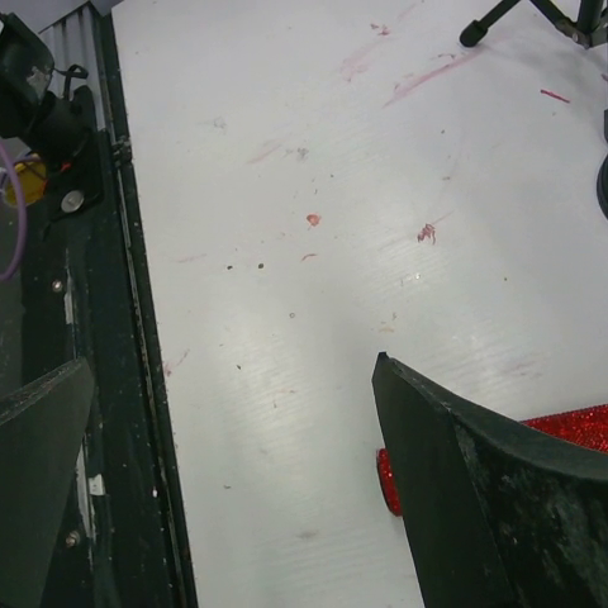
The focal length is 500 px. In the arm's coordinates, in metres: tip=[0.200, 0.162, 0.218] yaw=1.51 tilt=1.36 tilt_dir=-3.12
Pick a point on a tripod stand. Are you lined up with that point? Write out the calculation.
Tripod stand: pixel (595, 25)
Spot straight below the gripper: (360, 471)
Offset right in the picture ≈ 0.210 m
Offset up in the picture ≈ 0.292 m
Picture right, in the arm's axes = (cos(yaw), sin(yaw)) = (cos(1.51), sin(1.51)) = (0.061, 0.998)
Picture up, in the arm's axes = (-sin(yaw), cos(yaw)) = (-0.998, 0.061)
Move = offset right × picture right + offset up × picture up = 0.210 × (0.061, 0.998) + 0.292 × (-0.998, 0.061) = (-0.279, 0.227) m
Goal = tip + move = (0.200, 0.162) + (-0.279, 0.227) = (-0.079, 0.389) m
Length of the move = √((-0.279)² + 0.227²) = 0.360 m
Lined up (within 0.02 m)? 0.360 ≥ 0.02, so no
